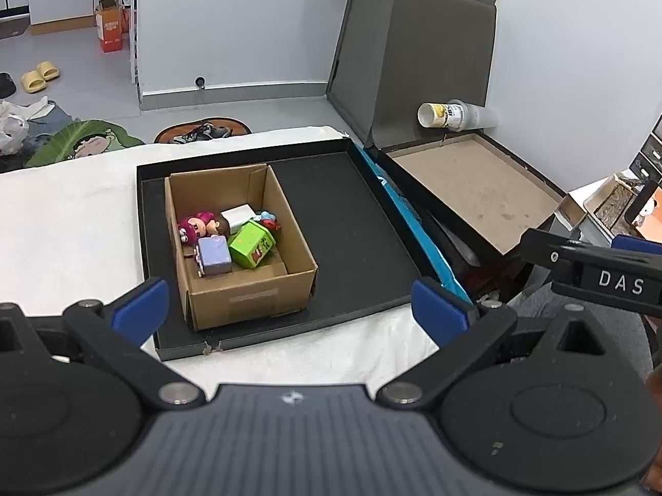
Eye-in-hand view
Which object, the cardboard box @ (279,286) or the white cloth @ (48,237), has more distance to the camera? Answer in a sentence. The white cloth is deeper.
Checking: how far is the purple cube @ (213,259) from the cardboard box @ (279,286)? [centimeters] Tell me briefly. Straight line: 10.4 cm.
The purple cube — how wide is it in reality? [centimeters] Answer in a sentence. That'd be about 4.6 cm.
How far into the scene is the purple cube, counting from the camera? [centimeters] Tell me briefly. 48.7 cm.
